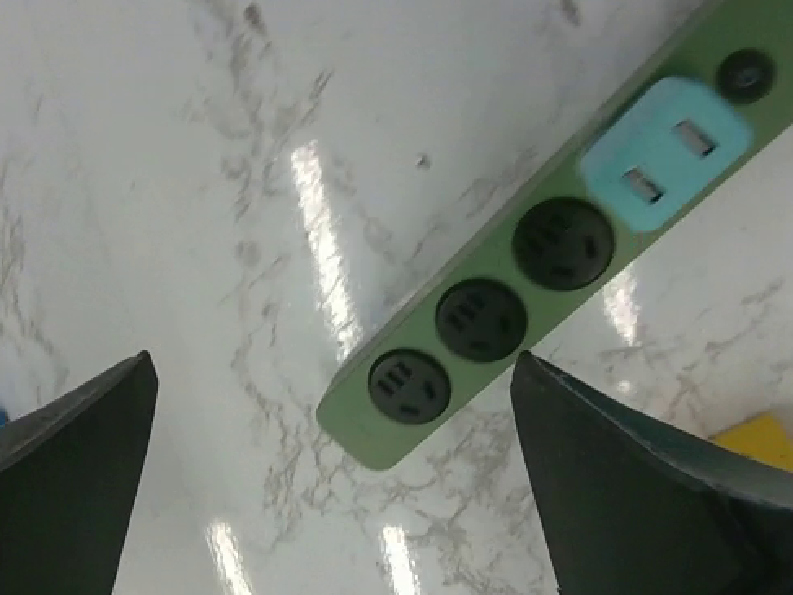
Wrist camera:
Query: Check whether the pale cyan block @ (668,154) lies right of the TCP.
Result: Yes.
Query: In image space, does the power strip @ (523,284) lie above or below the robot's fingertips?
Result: The power strip @ (523,284) appears above the robot's fingertips in the picture.
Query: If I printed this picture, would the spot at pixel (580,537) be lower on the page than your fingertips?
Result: Yes.
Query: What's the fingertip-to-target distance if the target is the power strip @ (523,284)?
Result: I'd put it at 12.8 centimetres.
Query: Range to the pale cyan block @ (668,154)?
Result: Roughly 18.0 centimetres.
